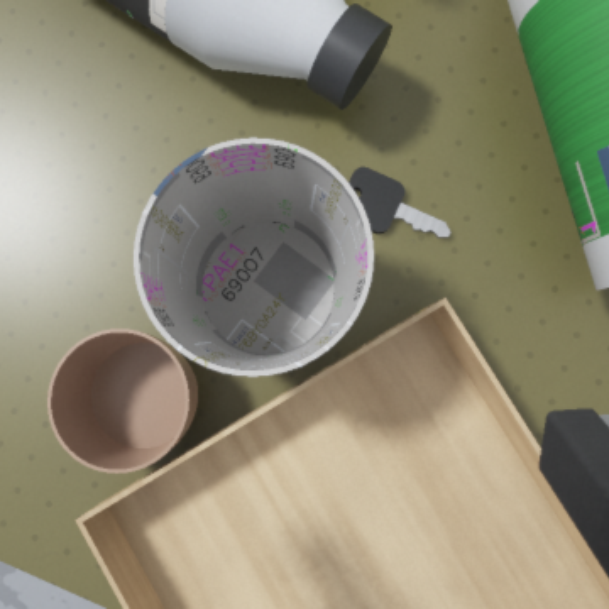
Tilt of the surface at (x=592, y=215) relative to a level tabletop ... 83°
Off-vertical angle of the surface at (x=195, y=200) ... 4°
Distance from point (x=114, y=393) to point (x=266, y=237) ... 8 centimetres
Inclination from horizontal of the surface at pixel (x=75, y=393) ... 85°
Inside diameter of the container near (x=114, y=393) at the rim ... 4 centimetres
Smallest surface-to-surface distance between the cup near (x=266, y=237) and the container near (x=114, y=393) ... 1 centimetre
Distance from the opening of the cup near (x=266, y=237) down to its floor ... 7 centimetres
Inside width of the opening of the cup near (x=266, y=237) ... 6 centimetres
